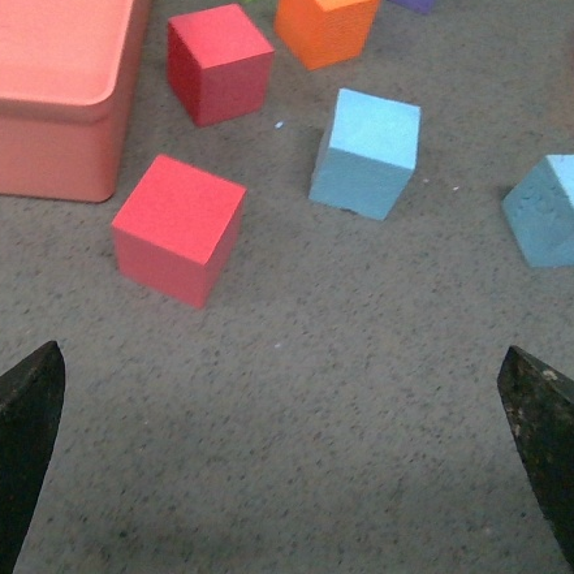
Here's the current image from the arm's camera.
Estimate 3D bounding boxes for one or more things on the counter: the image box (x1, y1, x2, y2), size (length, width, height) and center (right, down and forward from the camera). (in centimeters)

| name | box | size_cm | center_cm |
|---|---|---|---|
| pink cube | [112, 155, 246, 308] | [6.2, 6.1, 5.9] | [-6.5, -2.9, 31.5] |
| light blue cube | [308, 89, 420, 220] | [6.2, 6.2, 5.9] | [5.2, -9.2, 37.9] |

